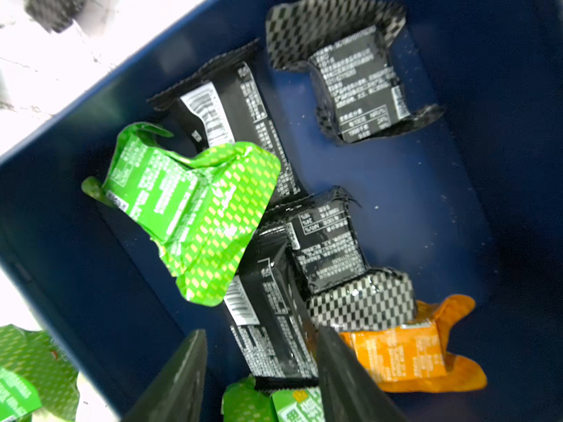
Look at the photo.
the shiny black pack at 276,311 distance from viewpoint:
0.112 metres
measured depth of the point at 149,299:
0.124 metres
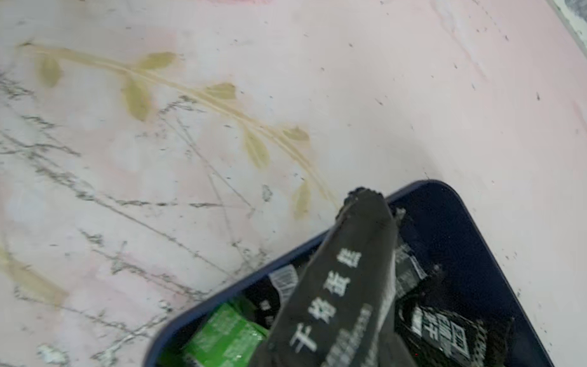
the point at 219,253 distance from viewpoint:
0.259 metres
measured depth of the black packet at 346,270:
0.098 metres
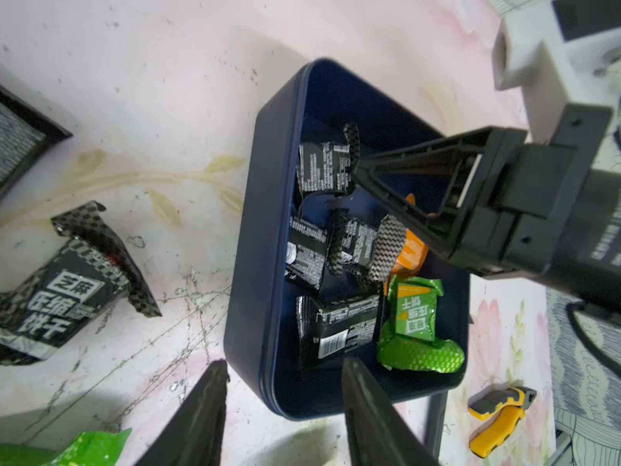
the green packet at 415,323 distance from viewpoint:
0.236 metres
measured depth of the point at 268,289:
0.128 metres
